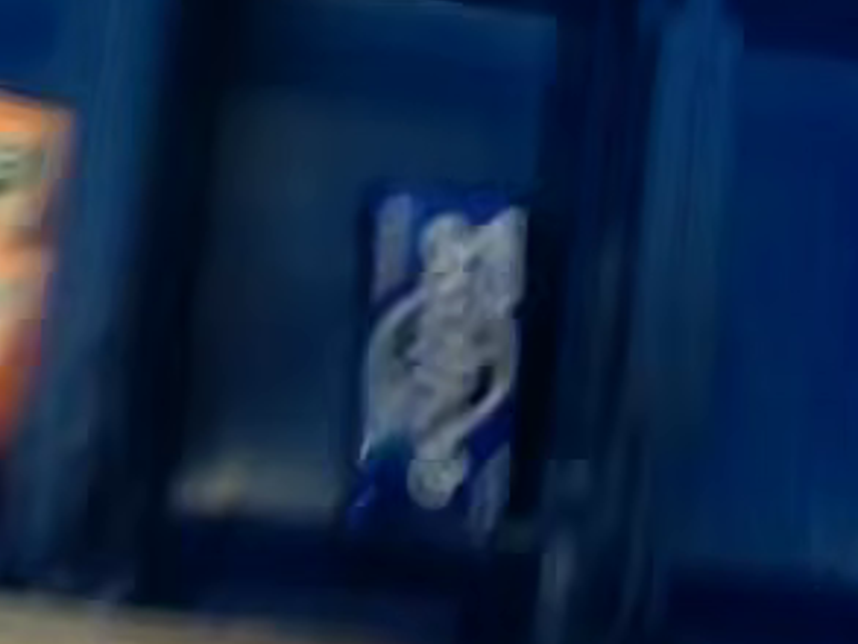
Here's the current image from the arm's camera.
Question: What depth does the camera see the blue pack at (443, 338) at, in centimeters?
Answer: 21.4 centimeters

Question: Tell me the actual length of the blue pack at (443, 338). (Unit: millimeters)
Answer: 75 millimeters

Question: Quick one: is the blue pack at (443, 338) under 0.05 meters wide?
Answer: yes

